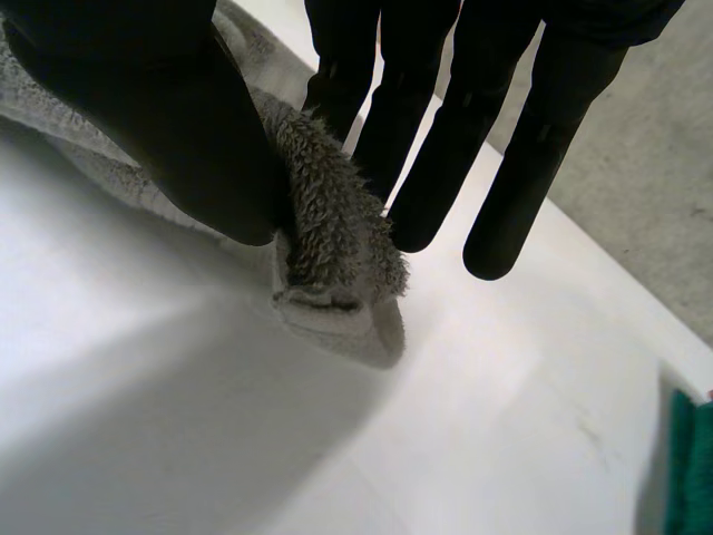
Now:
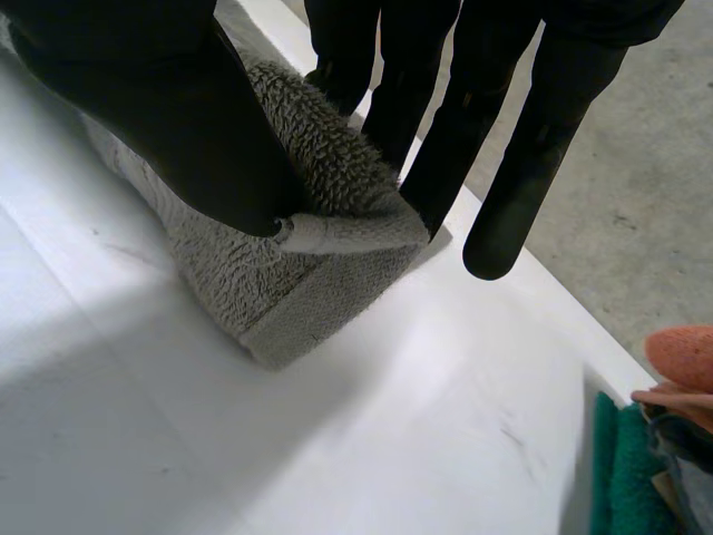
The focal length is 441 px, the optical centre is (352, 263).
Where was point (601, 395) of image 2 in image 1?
[677, 392]
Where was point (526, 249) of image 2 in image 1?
[596, 244]
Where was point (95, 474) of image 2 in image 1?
[276, 457]
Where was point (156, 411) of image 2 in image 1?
[307, 412]
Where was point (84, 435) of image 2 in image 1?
[264, 429]
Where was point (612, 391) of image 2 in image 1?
[689, 388]
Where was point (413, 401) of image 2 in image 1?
[497, 401]
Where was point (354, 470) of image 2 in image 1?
[453, 459]
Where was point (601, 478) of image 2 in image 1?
[676, 473]
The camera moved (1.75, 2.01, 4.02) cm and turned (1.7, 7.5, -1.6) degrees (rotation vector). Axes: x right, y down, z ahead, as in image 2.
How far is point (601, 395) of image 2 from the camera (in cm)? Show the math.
Same point in image 1: (677, 392)
Lens distortion: small
Corrected for the turn = (677, 392) rotated by (-1.7, -7.5, 1.6) degrees = (594, 403)
Disparity in y = 403 - 395 = 8 px, too small to triangulate
Depth ~ 37.4 cm
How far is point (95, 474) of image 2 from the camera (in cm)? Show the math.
Same point in image 1: (276, 457)
Lens distortion: small
Corrected for the turn = (276, 457) rotated by (-1.7, -7.5, 1.6) degrees = (207, 476)
Disparity in x = 207 - 95 = 112 px
Pixels from centre = 207 - 352 = -145 px
Depth = (focal length * move right - pixels from centre * move ahead) / disparity = (441 * 1.75 - (-145) * 4.02) / 112 = (771.75 - (-582.9)) / 112 = 1354.65 / 112 = 12.1 cm
